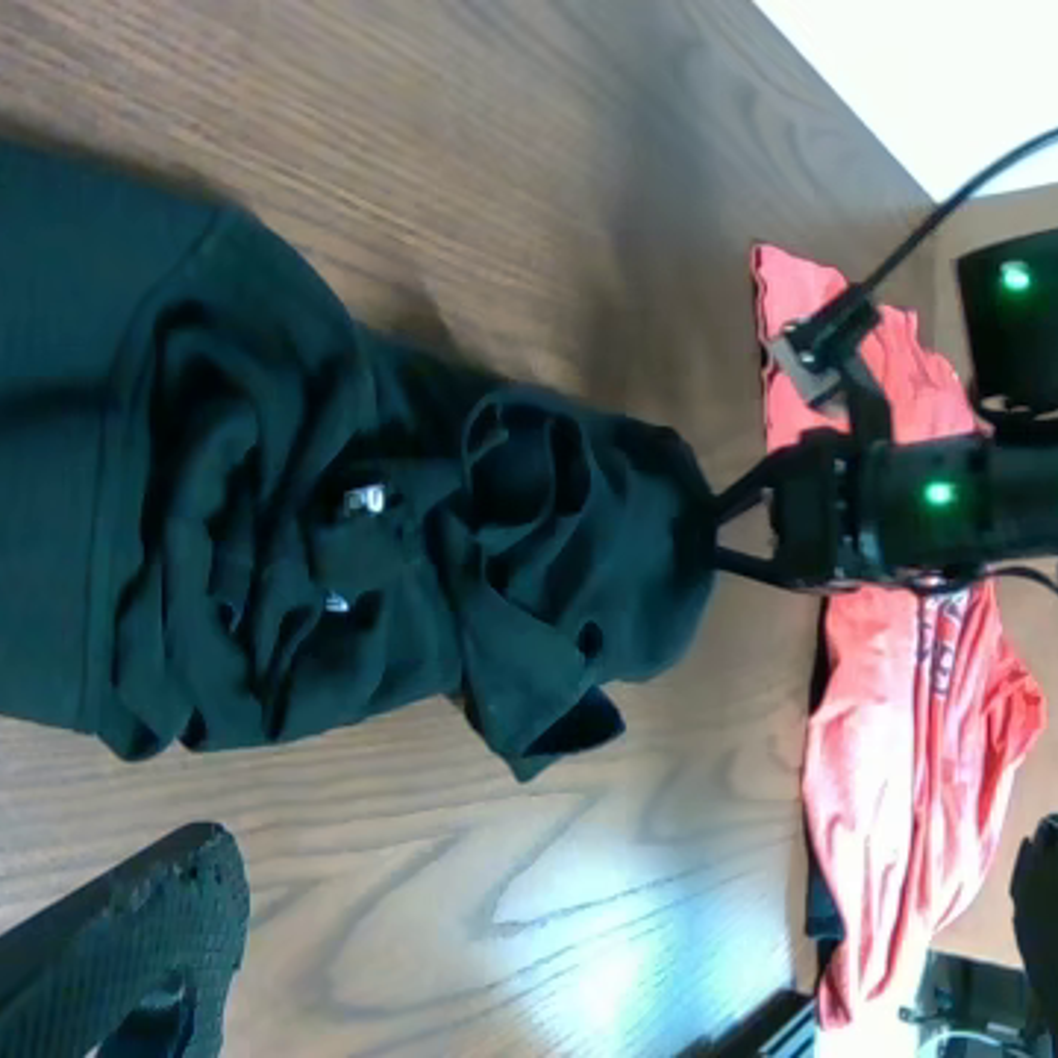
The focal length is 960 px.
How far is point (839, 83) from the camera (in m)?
0.80
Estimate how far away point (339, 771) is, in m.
0.38
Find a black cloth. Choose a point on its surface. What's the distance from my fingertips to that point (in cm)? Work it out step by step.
Where the fingertips would meet: at (623, 869), depth ~ 9.5 cm
Black cloth: at (127, 571), depth ~ 28.3 cm
Ahead = object depth - fingertip depth = 28.3 - 9.5 = 18.8 cm
Right of the fingertips ~ -15.0 cm
Down from the fingertips ~ -2.2 cm
Straight-line distance = sqrt(ahead**2 + right**2 + down**2) = sqrt(18.8**2 + (-15.0)**2 + (-2.2)**2) = 24.2 cm
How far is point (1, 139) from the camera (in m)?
0.28
